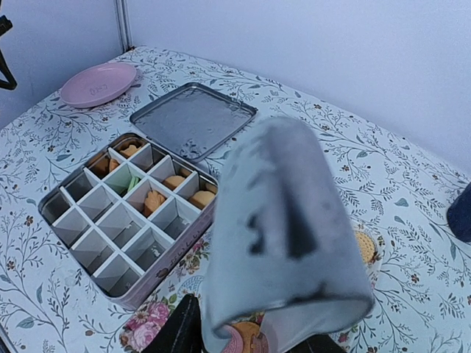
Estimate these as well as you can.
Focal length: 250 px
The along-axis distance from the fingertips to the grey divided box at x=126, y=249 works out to 4.7 inches.
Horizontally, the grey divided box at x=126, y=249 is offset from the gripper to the left.
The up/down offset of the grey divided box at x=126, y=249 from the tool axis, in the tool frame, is 3.3 inches down.
